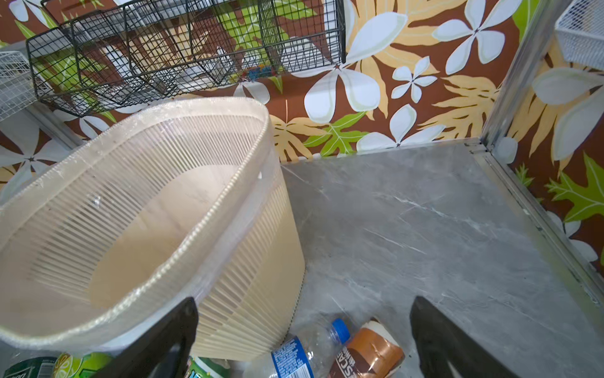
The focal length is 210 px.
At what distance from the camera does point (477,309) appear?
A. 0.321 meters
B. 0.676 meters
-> A
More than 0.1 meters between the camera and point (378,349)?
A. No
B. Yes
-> B
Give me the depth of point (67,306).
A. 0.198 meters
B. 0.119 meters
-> A
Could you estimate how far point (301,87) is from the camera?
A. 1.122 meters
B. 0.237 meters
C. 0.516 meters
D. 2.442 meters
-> C
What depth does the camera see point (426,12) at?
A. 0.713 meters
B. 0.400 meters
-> B
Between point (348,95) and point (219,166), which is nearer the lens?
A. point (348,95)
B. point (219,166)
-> B
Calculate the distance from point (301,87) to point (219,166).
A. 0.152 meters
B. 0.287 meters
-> B
